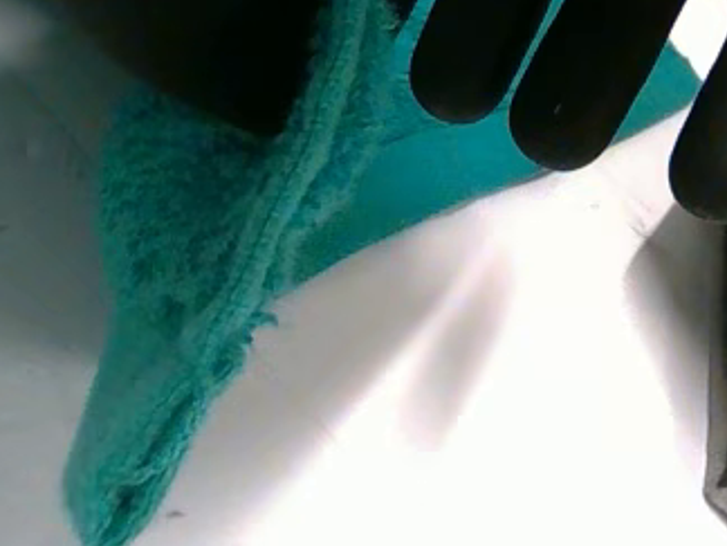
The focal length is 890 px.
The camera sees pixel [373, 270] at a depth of 18.9cm.
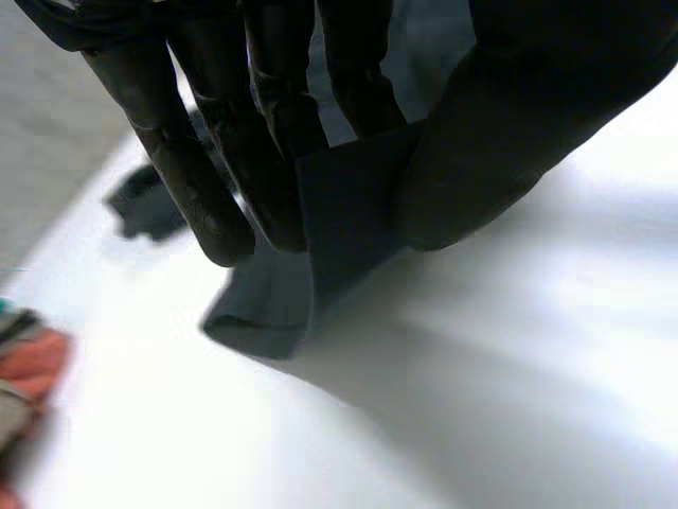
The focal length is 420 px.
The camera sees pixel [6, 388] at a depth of 30.8cm.
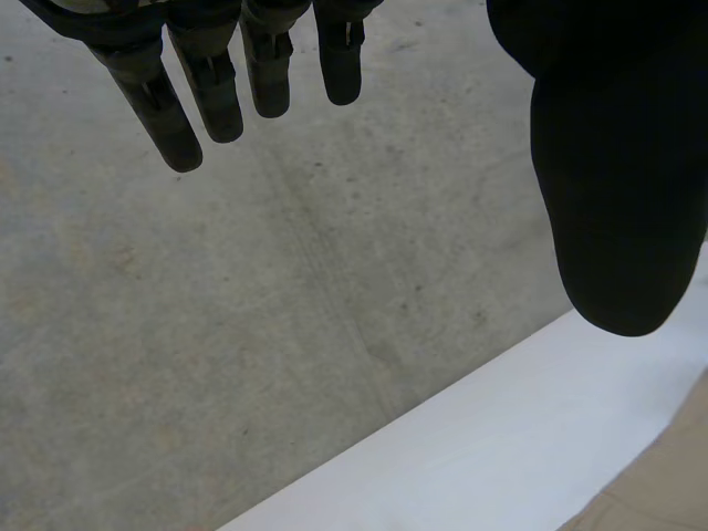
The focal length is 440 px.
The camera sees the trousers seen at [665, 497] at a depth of 29.1cm.
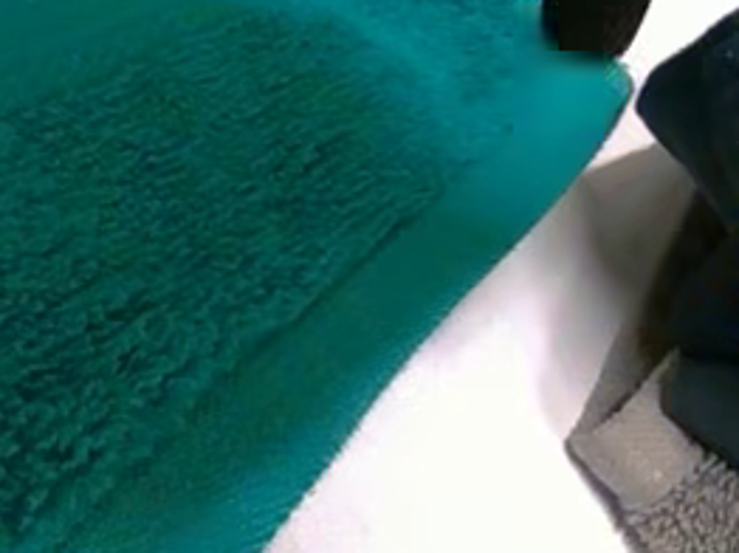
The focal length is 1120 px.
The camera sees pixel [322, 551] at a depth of 17.9cm.
